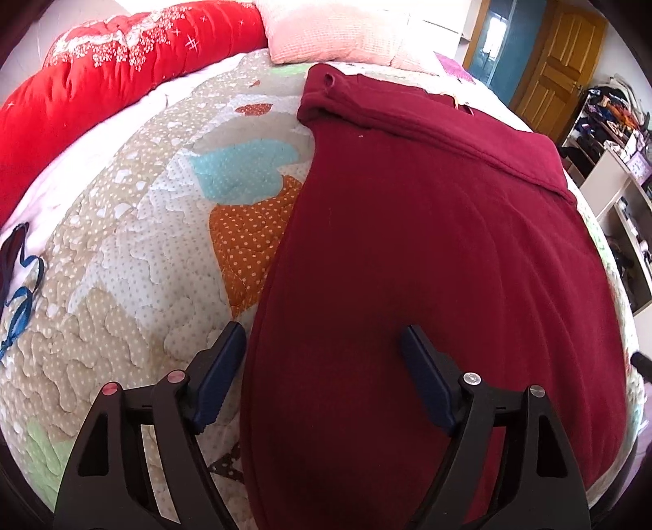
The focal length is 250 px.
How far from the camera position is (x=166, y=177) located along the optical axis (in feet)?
0.557

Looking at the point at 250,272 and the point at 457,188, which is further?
the point at 457,188

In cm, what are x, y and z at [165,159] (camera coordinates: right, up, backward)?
(-14.4, 9.9, -18.2)

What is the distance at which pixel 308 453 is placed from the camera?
0.082 meters

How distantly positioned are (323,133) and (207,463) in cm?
24.1

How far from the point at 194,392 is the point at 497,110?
0.706 m

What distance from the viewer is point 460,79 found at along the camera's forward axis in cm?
51.8

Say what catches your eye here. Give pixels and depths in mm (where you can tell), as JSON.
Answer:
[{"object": "wooden door", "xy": [562, 69]}, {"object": "blue ribbon", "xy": [21, 311]}, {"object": "red embroidered comforter", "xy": [97, 77]}, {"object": "patchwork quilt", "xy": [135, 253], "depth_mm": 128}, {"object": "pink waffle-knit pillow", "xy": [338, 32]}]

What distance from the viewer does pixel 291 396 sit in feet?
0.306

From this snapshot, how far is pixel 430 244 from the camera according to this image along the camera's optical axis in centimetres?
14.3

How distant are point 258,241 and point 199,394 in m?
0.096

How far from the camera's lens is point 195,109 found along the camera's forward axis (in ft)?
0.798

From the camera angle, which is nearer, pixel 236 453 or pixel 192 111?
pixel 236 453

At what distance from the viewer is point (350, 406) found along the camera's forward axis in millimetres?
94

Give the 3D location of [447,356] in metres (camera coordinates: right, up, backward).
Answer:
(0.047, -0.034, -0.083)

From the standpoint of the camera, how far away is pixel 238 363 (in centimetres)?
9.9

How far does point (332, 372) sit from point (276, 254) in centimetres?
6.8

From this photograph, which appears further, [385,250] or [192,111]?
[192,111]
